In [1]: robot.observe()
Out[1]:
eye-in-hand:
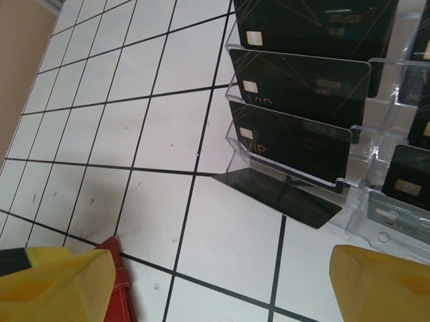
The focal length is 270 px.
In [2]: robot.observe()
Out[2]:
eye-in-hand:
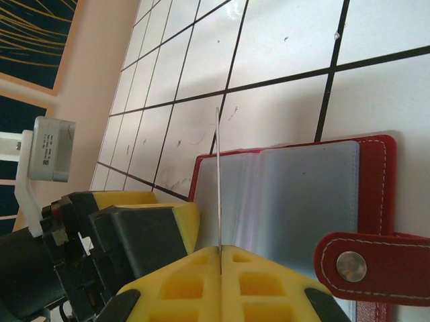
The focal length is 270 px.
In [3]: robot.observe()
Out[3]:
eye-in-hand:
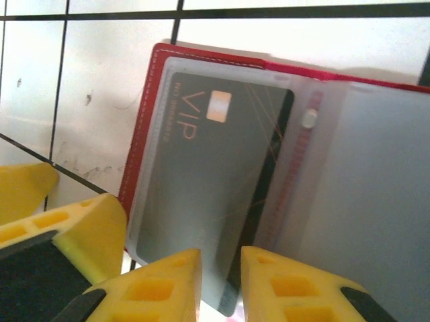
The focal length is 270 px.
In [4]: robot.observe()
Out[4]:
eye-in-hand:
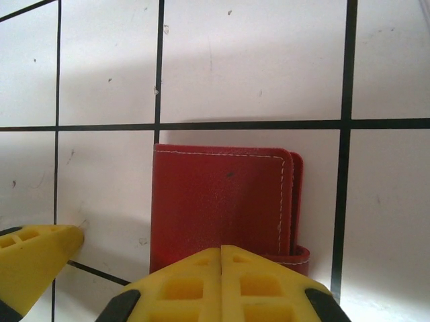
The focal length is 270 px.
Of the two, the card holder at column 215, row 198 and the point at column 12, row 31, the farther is the point at column 12, row 31.
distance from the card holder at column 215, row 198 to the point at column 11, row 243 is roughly 14.8 cm
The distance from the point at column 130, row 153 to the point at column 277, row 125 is 9.3 cm.
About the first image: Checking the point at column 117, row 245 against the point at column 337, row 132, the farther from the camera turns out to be the point at column 117, row 245.
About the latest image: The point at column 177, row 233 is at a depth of 11.7 cm.
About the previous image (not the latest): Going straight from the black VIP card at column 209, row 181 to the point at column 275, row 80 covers 4.5 cm.
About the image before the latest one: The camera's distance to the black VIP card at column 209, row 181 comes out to 10.4 cm.
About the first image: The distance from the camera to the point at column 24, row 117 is 56.1 cm.
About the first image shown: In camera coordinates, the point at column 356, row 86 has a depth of 13.2 cm.
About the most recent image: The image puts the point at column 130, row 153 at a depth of 16.6 cm.
